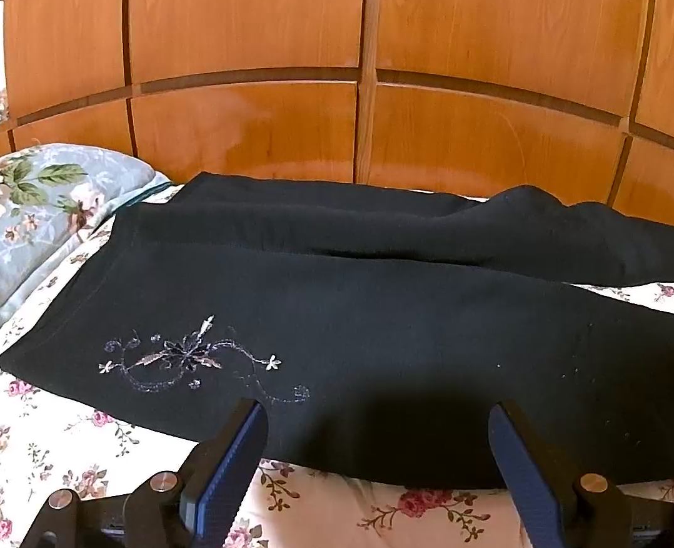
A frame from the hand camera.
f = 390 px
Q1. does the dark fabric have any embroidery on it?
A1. yes, a floral swirl design

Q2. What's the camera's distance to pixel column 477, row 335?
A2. 260 mm

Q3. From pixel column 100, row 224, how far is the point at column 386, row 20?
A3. 442 mm

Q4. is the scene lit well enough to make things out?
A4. yes, well lit, with some shadow near the gripper

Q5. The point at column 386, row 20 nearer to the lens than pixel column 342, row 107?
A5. yes

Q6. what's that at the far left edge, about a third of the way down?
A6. a floral pillow

